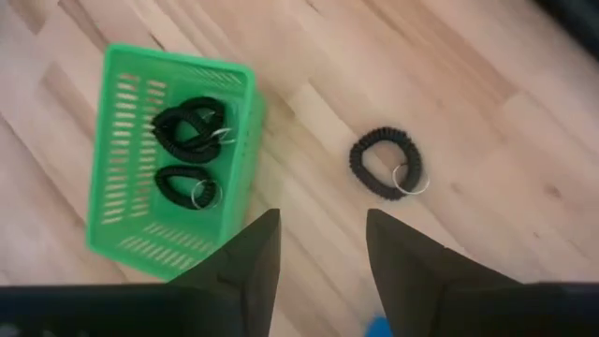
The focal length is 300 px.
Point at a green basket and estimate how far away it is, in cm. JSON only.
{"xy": [159, 237], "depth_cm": 25.1}
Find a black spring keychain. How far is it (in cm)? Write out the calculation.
Pixel: (391, 135)
Opposite edges: (370, 131), (403, 197)
Size in pixels = sqrt((403 - 370)^2 + (197 - 131)^2) = 74 px
True size: about 5.3 cm
Distance from the camera = focal length * true size / size in pixels = 300 * 5.3 / 74 = 21.5 cm
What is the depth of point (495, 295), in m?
0.048
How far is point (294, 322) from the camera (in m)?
0.253
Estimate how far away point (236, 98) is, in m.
0.236
